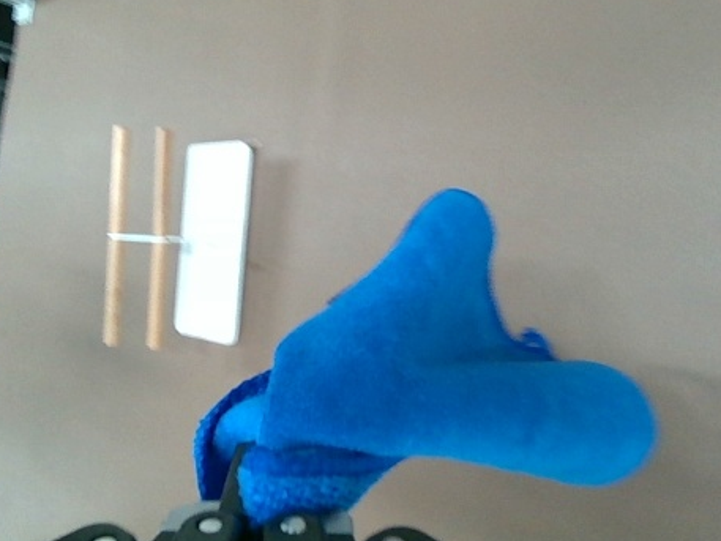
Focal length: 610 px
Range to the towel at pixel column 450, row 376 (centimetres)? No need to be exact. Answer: It's roughly 15 centimetres from the lens.
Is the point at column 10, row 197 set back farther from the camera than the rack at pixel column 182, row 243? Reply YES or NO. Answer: YES
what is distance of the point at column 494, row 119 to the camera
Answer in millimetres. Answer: It's 548 millimetres away.
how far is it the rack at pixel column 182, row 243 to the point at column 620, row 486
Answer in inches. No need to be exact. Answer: Estimated: 22 inches.
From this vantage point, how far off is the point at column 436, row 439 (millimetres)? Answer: About 146 millimetres from the camera.
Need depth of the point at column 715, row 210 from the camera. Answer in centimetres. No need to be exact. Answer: About 45 centimetres.
